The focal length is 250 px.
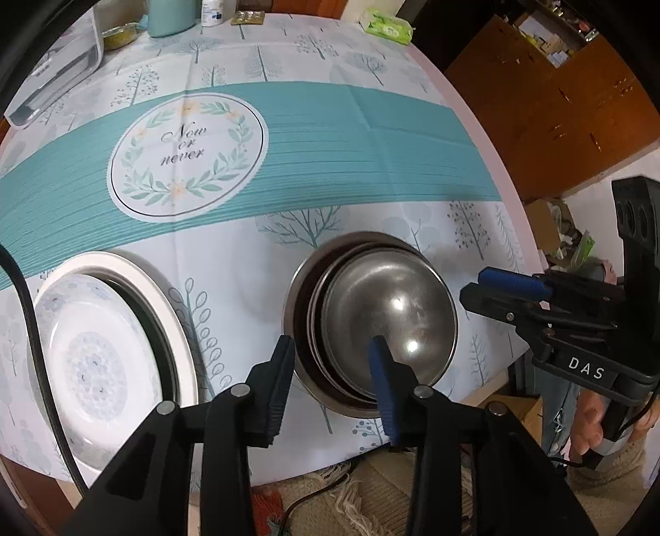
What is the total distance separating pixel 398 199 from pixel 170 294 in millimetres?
269

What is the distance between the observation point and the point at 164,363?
162 mm

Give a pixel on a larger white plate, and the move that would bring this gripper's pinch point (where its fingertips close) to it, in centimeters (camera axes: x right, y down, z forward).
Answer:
(170, 314), offset (-12.8, -0.6, 4.7)

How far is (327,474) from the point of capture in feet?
0.66

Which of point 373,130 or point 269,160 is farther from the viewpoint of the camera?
point 373,130

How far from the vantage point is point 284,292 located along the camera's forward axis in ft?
0.75

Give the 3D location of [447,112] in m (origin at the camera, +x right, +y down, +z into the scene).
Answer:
(0.242, -0.338, 0.390)

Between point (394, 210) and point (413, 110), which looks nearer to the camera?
point (394, 210)

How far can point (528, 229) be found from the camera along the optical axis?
0.38 meters

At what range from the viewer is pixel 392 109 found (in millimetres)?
336

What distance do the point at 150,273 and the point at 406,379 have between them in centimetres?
22.5

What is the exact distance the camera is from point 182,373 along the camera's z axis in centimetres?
17.0

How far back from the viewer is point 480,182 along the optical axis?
1.180 feet

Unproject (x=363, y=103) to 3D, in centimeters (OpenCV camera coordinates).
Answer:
(5.4, -27.2, 32.0)

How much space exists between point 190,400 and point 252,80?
0.40 metres

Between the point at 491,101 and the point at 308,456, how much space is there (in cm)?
214.5

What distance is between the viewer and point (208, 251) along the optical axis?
0.21 meters

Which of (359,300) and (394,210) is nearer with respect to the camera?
(359,300)
